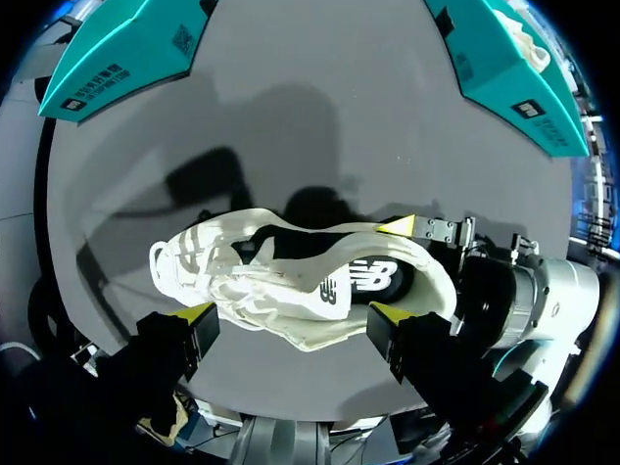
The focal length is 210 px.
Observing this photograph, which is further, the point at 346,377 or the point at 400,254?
the point at 346,377

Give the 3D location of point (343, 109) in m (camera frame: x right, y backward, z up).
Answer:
(0.039, -0.205, 0.140)

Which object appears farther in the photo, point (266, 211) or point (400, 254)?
point (266, 211)

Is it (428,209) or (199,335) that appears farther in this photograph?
(428,209)

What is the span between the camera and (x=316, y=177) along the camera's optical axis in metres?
0.219

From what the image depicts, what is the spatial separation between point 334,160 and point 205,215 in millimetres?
163

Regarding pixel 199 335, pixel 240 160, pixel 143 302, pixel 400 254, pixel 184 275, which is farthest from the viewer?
pixel 143 302

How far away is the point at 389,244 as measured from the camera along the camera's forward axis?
0.151 meters

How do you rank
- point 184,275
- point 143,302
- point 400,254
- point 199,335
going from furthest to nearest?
point 143,302 → point 184,275 → point 400,254 → point 199,335

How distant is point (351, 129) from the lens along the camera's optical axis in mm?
209

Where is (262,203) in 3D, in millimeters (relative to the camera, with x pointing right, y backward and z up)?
(-53, -223, 32)

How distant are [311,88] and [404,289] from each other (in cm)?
24.3

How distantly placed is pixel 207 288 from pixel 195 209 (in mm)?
114

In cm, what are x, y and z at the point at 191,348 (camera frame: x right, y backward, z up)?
(-4.7, -6.3, -4.6)

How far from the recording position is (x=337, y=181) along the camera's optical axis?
219 mm

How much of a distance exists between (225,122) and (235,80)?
0.062m

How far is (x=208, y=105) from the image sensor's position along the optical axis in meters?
0.202

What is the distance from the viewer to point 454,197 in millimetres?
220

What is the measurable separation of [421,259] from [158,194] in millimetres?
306

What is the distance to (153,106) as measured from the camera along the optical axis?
0.197 metres

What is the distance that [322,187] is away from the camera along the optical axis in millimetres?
221

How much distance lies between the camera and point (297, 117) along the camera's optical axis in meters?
0.207

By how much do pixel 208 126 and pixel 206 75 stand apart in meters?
0.084
